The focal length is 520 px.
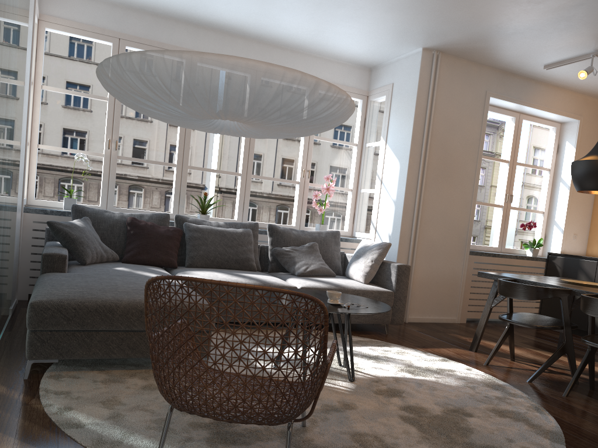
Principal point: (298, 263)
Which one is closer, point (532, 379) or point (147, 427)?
point (147, 427)

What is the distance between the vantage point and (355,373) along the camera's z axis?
10.9 ft

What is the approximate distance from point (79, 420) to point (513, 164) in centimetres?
559

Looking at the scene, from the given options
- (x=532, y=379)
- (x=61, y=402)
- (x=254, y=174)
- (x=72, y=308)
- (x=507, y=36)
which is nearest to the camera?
(x=61, y=402)

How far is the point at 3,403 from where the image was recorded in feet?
7.51

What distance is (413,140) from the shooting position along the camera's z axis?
524cm

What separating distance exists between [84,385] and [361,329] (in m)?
2.76

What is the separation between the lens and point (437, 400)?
2938 millimetres

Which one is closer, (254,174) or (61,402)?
(61,402)

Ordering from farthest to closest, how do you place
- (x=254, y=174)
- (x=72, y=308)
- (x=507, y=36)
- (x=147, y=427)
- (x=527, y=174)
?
(x=254, y=174), (x=527, y=174), (x=507, y=36), (x=72, y=308), (x=147, y=427)

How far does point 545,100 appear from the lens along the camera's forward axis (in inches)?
233

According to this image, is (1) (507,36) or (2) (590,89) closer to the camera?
(1) (507,36)

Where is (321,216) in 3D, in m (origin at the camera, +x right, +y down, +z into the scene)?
(2.38, -4.89, 54.73)

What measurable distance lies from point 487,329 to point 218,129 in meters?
3.77

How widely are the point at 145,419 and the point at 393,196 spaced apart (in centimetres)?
387

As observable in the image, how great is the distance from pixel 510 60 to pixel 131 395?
4.87 meters

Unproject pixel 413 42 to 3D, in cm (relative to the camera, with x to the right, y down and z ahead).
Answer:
(112, -215, 505)

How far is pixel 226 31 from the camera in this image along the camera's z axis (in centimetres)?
527

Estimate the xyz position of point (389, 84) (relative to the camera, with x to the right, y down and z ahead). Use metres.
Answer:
(0.99, -1.94, 5.63)

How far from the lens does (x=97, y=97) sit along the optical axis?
4866mm

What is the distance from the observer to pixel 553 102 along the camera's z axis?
5971 millimetres

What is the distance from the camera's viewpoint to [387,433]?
7.84ft

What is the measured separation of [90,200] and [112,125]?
184 feet
